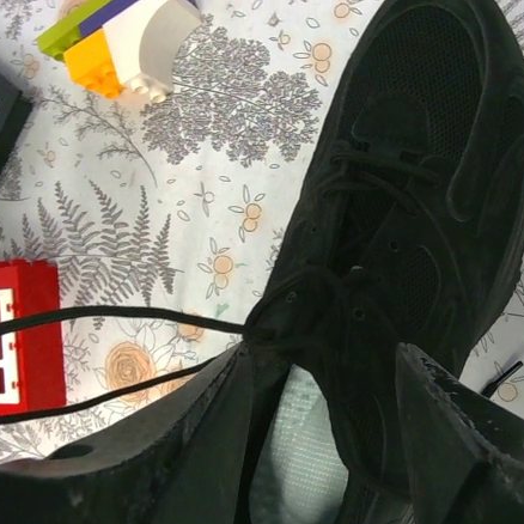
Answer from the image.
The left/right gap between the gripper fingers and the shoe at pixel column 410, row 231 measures 0.03 metres to the right.
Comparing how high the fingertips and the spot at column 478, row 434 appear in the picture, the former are higher.
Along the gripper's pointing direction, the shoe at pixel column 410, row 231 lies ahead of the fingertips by 0.06 metres.
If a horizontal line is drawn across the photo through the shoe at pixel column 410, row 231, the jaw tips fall below it.
